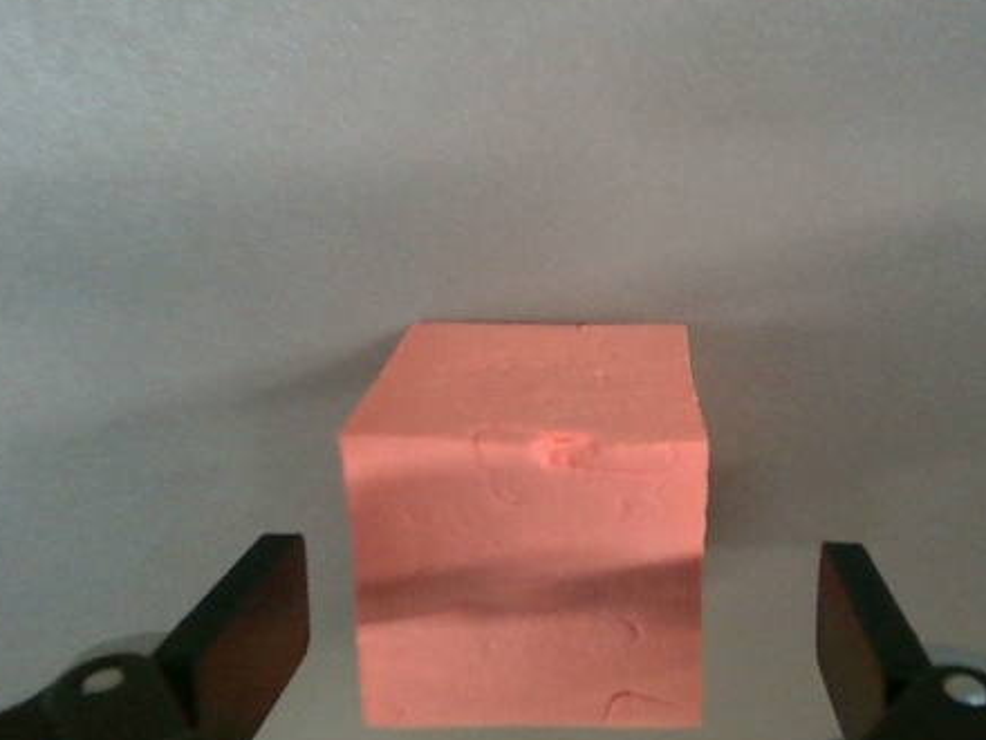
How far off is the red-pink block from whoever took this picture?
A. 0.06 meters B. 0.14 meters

B

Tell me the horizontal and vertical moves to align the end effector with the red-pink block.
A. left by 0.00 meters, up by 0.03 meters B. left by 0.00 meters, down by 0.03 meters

A

